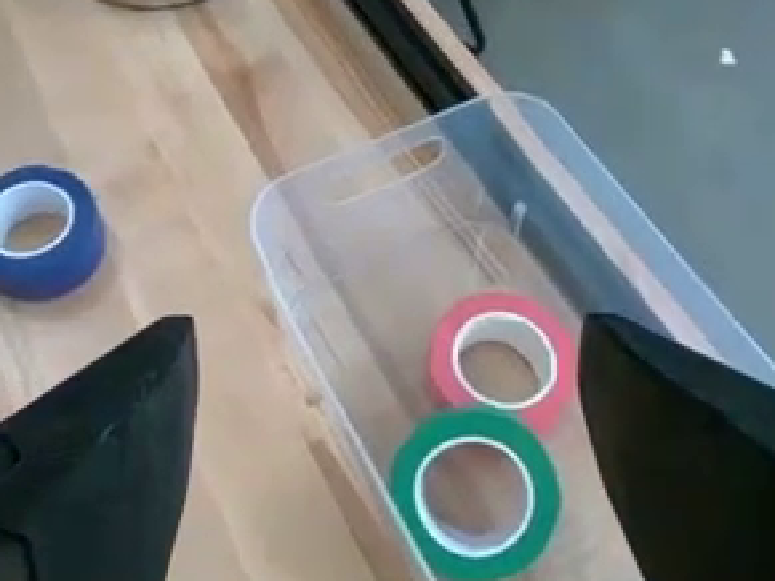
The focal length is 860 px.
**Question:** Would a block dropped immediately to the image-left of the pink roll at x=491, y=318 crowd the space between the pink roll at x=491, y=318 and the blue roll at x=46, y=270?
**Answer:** Yes

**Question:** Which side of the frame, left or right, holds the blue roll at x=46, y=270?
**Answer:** Left

